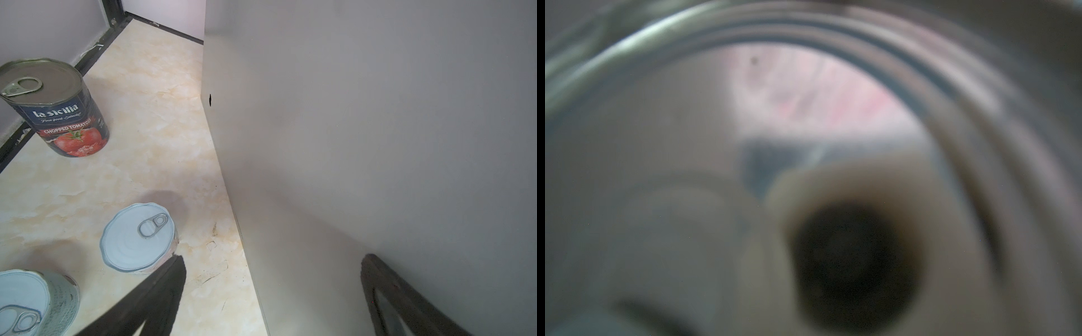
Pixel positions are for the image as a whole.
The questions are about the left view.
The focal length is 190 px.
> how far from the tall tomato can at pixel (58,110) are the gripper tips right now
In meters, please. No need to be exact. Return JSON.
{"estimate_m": 0.30}
